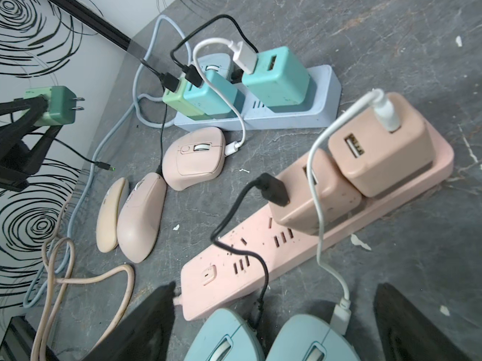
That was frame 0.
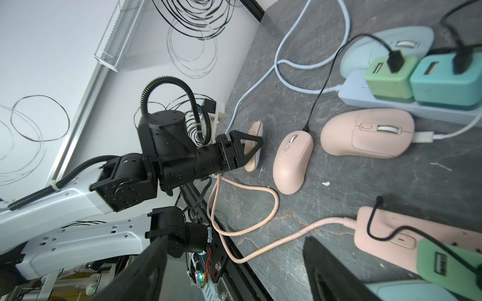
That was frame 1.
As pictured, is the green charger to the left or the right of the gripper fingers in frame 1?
right

